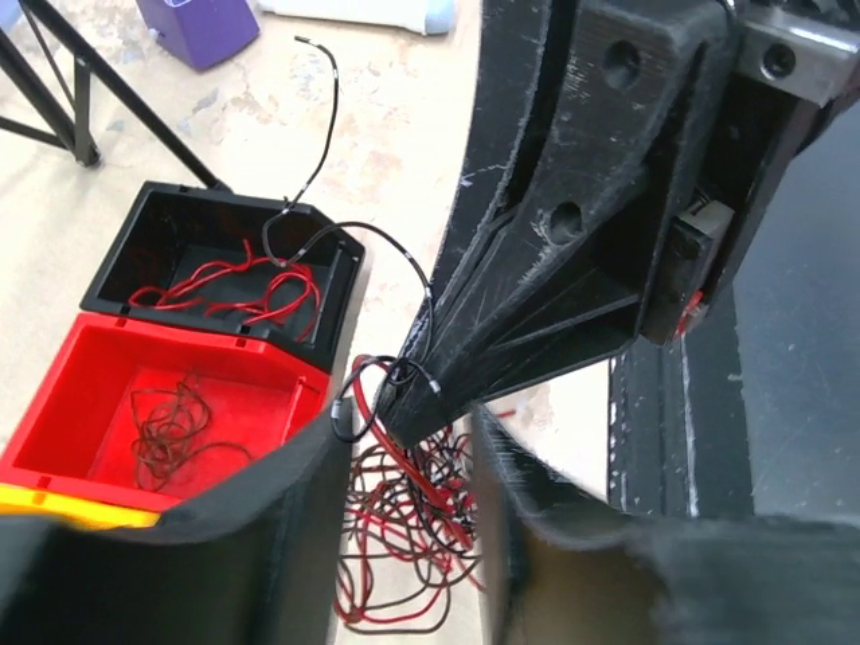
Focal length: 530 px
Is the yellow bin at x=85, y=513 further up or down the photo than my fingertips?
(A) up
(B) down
B
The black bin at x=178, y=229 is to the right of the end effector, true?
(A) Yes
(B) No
B
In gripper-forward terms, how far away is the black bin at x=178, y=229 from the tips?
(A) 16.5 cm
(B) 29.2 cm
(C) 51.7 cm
B
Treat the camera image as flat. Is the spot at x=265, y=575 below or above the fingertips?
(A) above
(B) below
B
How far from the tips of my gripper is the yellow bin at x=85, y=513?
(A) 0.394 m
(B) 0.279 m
B
